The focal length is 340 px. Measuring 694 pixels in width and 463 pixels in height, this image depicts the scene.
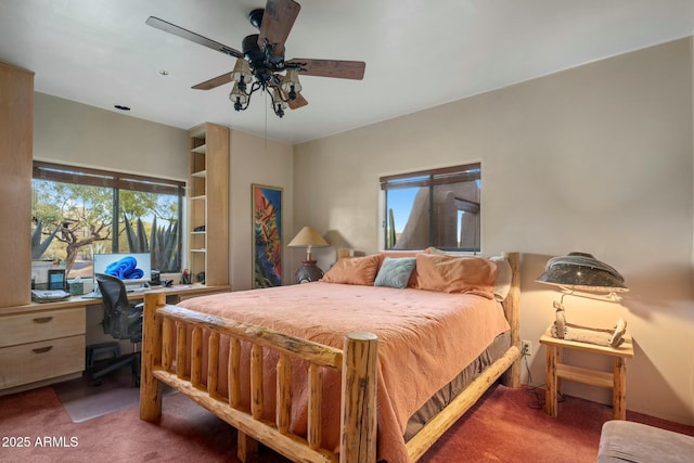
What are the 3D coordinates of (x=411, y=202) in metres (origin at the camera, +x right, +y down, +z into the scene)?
(0.70, -0.32, 3.62)

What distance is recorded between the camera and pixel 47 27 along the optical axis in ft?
6.91

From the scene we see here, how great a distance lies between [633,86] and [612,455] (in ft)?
7.95

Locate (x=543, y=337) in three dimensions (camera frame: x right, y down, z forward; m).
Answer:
(1.35, 0.73, 2.30)

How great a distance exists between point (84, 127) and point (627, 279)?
482 cm

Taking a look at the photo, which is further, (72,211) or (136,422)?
(72,211)

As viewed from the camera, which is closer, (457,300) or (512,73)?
(457,300)

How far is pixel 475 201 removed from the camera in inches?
124

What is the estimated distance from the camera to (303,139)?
4531 mm

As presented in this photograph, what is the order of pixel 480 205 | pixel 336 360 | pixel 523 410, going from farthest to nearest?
1. pixel 480 205
2. pixel 523 410
3. pixel 336 360

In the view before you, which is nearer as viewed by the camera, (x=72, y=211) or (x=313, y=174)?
(x=72, y=211)

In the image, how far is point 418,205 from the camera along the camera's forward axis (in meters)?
3.58

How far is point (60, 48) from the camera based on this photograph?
2.33 m

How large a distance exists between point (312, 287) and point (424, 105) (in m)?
2.10

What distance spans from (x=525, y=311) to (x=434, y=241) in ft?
3.43

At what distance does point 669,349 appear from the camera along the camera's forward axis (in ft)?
7.27

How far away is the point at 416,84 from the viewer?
9.49 ft

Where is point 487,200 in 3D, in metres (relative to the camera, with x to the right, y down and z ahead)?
(1.26, -0.28, 3.01)

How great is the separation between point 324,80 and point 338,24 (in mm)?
774

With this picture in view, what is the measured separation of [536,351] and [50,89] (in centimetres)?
472

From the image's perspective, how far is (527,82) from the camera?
280cm

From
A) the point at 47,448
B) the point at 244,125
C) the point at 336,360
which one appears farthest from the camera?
the point at 244,125

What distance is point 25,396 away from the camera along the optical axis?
2.52 meters
